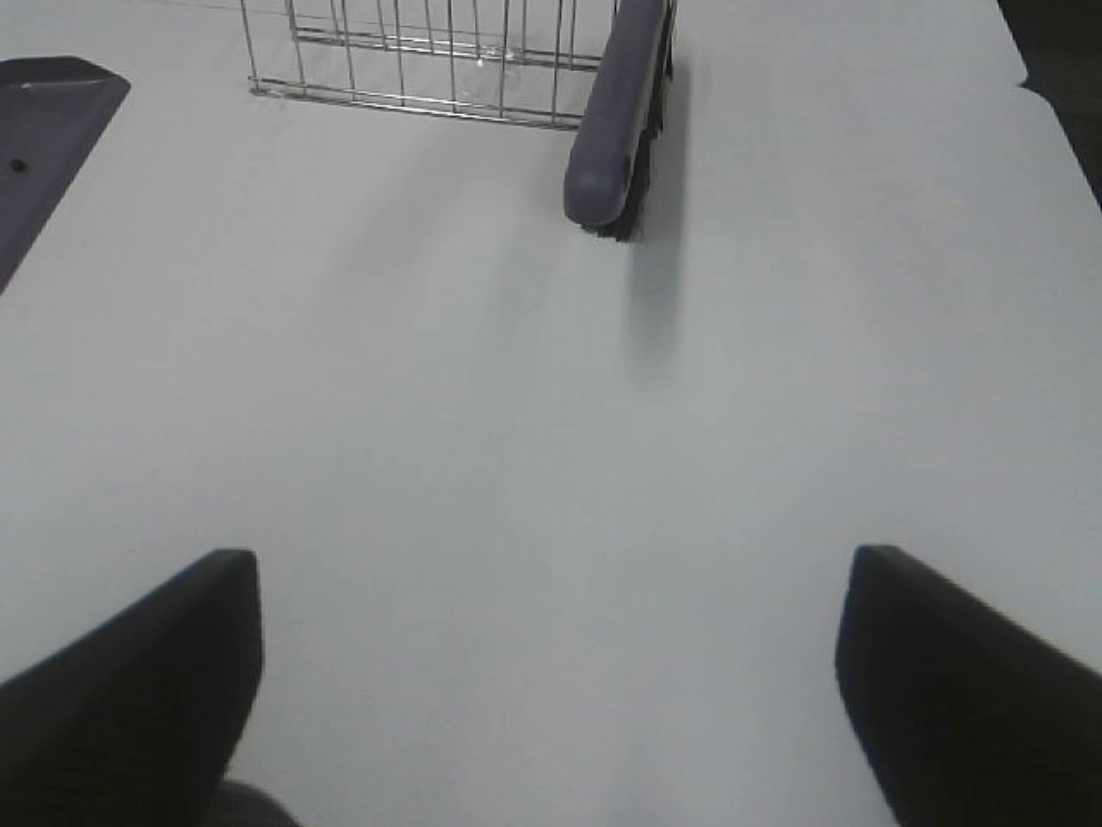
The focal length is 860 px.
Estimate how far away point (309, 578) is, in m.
0.385
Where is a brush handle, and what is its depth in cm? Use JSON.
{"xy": [613, 121], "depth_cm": 40.2}
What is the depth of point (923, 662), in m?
0.099
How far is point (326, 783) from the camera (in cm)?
33.0
